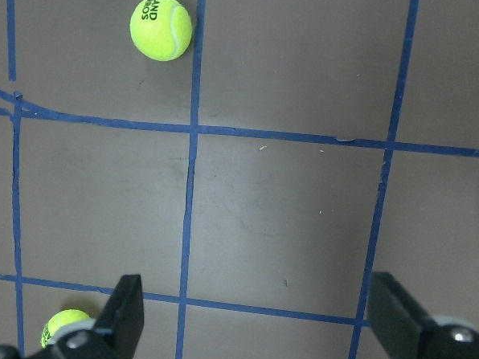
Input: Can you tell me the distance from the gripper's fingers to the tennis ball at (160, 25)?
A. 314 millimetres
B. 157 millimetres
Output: A. 314 millimetres
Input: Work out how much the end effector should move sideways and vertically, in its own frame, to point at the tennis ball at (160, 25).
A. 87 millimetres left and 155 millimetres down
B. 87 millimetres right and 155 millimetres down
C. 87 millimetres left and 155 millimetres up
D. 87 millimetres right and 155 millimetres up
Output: C. 87 millimetres left and 155 millimetres up
